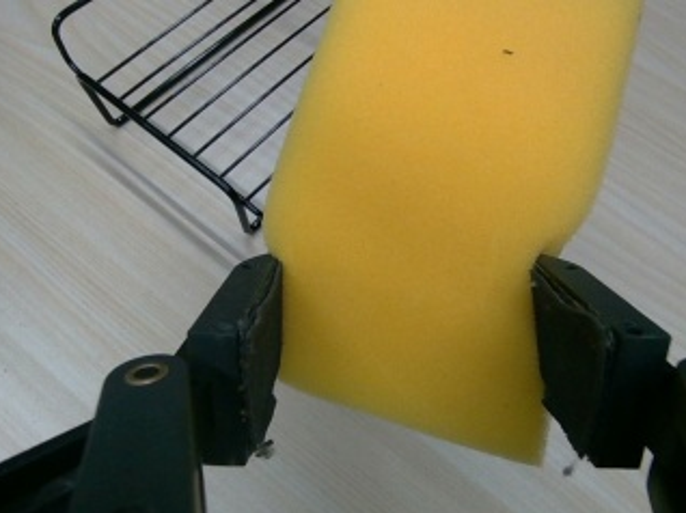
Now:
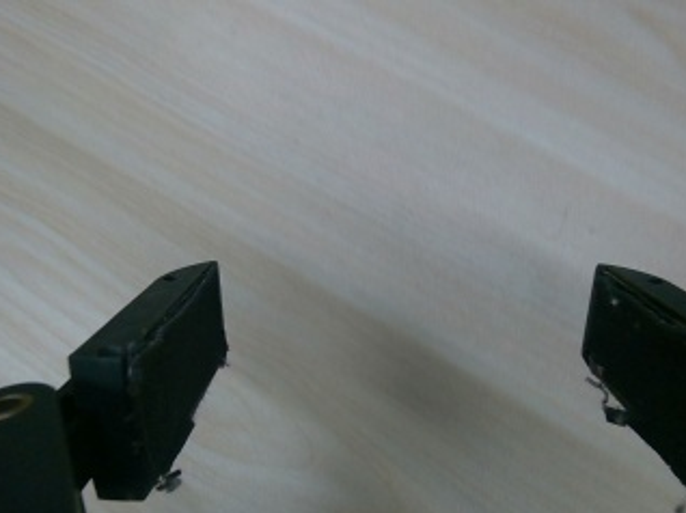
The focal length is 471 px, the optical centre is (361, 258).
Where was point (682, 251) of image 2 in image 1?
out of view
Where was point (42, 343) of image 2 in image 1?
out of view
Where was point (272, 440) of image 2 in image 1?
out of view
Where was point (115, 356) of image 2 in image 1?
on the gripper
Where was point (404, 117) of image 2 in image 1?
[400, 459]
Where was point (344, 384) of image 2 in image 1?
out of view
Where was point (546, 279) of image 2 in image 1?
out of view
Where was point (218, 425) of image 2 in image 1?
out of view
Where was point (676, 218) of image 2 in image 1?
out of view
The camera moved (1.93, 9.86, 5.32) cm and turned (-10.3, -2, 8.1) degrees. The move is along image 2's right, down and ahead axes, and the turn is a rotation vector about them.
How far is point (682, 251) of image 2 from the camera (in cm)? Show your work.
Same point in image 1: out of view, so can't triangulate
Depth by eye ≈ 15.8 cm
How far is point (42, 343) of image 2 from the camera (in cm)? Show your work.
Same point in image 1: out of view, so can't triangulate
Depth by eye ≈ 15.3 cm
